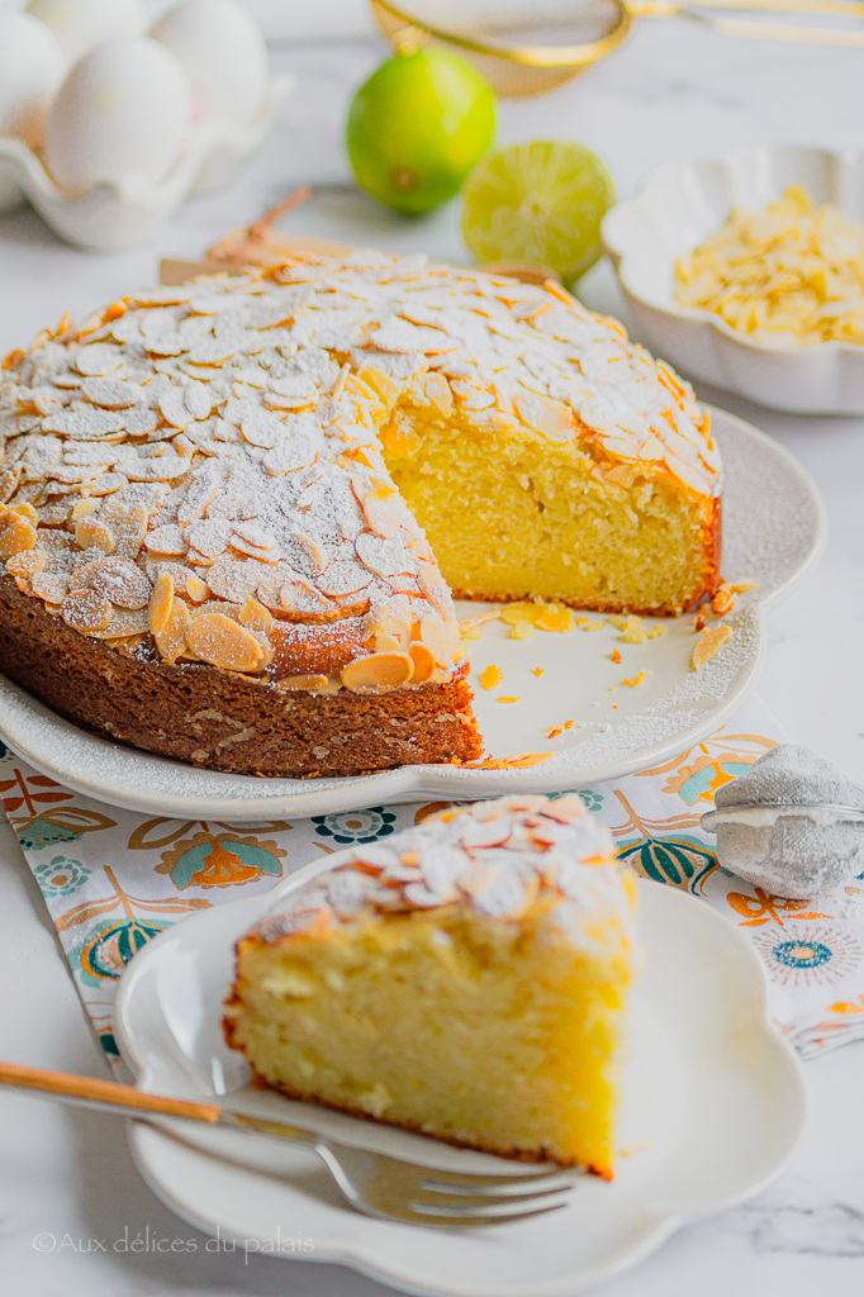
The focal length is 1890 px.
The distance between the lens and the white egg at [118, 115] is 65.0 centimeters.
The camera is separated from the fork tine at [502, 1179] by 39.3 centimeters.
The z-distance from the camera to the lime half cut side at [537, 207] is 65.7 centimeters.
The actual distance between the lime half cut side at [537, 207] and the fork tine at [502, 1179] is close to 37.4 centimeters.
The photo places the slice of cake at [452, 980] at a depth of 38.8 centimeters.
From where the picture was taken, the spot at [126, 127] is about 65.3 centimeters away.
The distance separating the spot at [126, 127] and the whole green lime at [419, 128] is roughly 10.8 centimeters.
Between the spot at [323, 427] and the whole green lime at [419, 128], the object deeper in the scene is the whole green lime at [419, 128].
